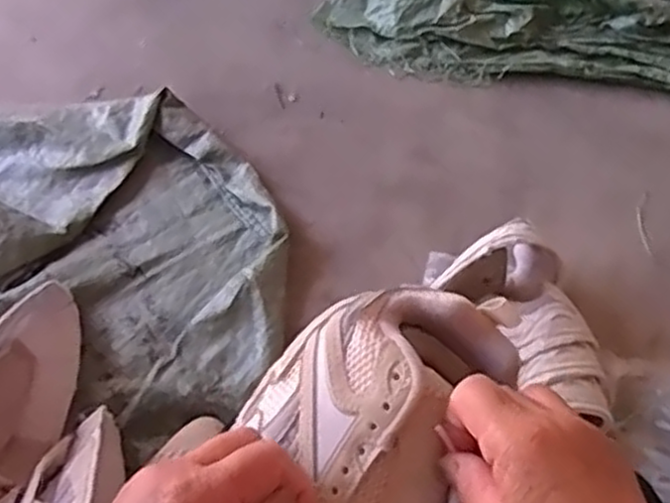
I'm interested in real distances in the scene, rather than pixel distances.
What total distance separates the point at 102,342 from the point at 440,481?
60.3 centimetres

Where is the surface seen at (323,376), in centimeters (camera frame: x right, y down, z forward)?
(-0.4, 6.2, 37.9)

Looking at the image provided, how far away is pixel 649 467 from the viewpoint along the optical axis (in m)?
0.729

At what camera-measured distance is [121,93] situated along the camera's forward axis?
1082 millimetres

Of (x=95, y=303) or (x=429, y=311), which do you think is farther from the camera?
(x=95, y=303)

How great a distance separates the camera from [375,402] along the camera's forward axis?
359 mm

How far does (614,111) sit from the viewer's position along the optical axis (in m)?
1.038

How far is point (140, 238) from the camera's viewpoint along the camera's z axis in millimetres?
947

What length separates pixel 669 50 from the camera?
3.507 feet

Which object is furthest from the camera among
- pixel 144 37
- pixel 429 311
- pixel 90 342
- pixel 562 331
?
pixel 144 37

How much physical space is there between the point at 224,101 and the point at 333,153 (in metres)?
0.179

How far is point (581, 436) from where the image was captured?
307 millimetres

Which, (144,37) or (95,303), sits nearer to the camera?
(95,303)

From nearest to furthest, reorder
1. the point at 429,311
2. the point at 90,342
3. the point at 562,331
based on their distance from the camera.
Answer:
the point at 429,311, the point at 562,331, the point at 90,342

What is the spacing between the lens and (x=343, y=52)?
110.6cm

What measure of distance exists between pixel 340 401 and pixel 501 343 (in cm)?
9.4

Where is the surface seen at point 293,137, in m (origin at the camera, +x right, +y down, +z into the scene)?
(-0.054, -0.162, 1.018)

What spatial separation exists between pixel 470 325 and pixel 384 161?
2.041ft

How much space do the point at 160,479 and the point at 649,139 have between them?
904 millimetres

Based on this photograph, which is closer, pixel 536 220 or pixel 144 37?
pixel 536 220

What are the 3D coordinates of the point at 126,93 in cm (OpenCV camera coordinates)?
(-30.0, -23.3, 107.7)

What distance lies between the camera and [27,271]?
2.997 feet

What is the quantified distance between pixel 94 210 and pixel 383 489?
0.696 m
